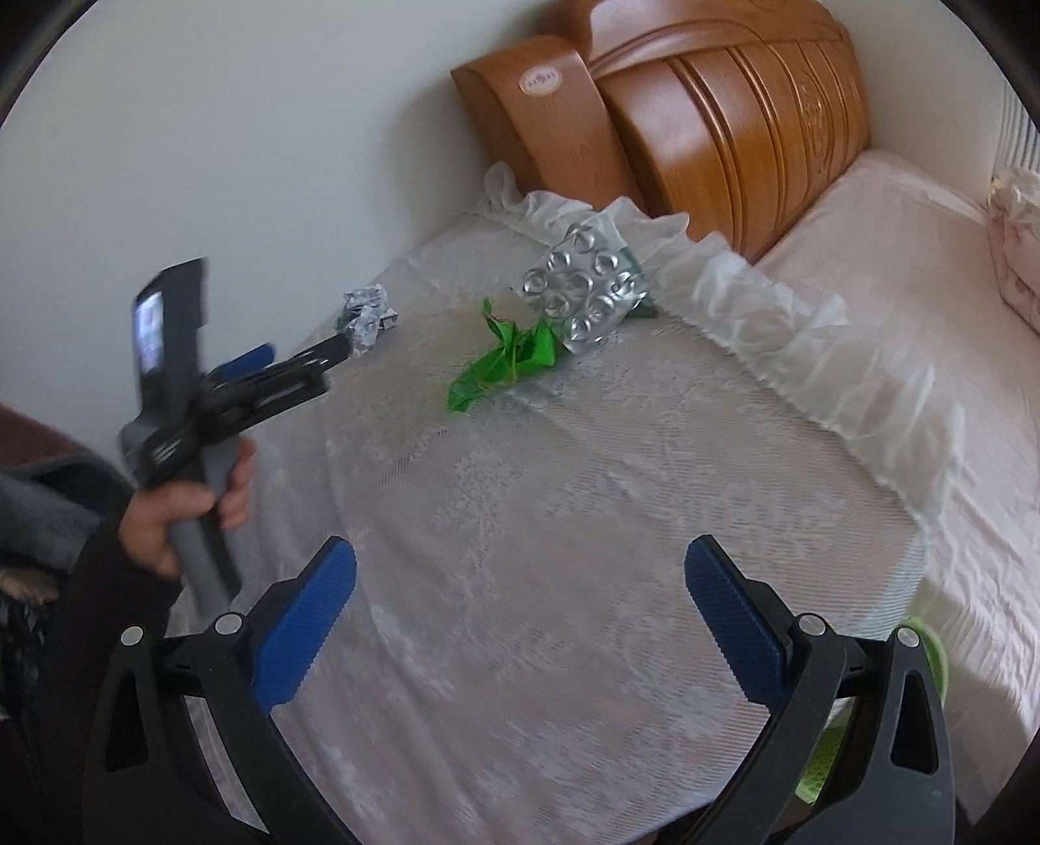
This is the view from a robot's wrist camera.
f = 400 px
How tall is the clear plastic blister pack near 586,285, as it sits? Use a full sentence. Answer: The clear plastic blister pack near 586,285 rises 7.1 centimetres from the tabletop.
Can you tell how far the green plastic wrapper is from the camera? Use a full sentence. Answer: Looking through the camera, the green plastic wrapper is about 26.8 centimetres away.
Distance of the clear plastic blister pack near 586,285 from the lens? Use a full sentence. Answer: The depth of the clear plastic blister pack near 586,285 is 25.1 centimetres.
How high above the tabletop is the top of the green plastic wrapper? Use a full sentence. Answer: The top of the green plastic wrapper is 4.0 centimetres above the tabletop.
